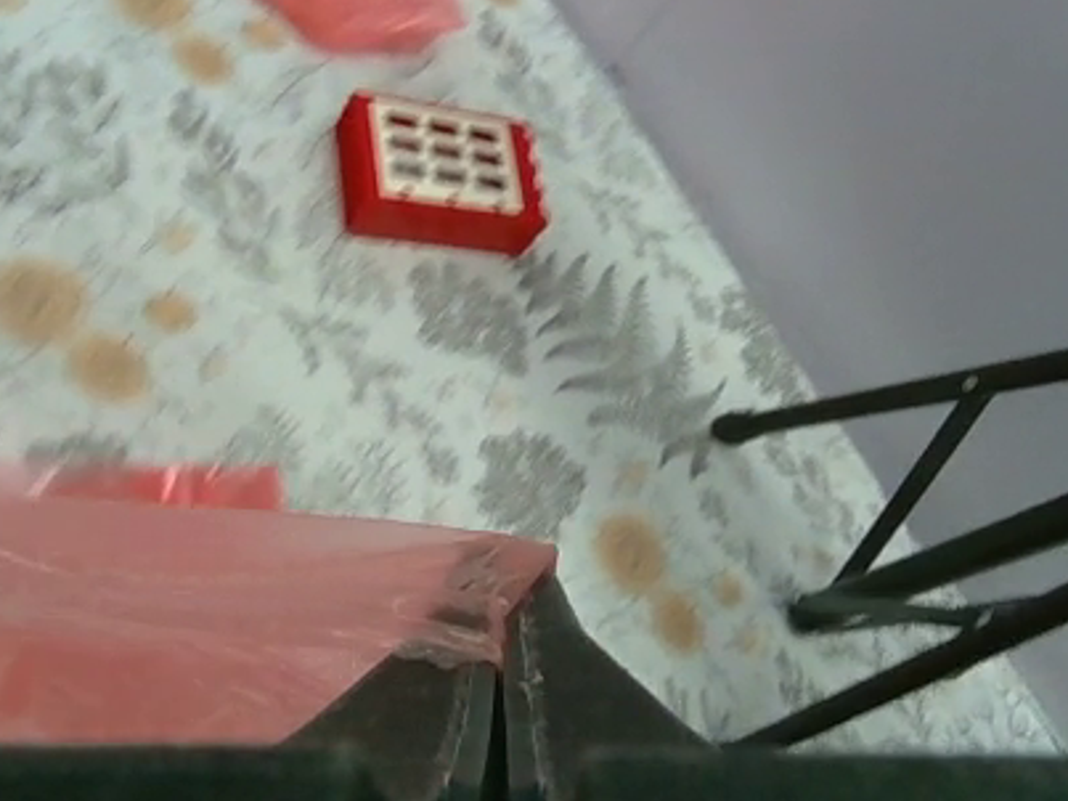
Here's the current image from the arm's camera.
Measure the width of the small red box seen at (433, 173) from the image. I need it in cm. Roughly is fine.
7 cm.
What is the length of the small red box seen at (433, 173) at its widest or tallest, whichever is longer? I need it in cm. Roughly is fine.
10 cm.
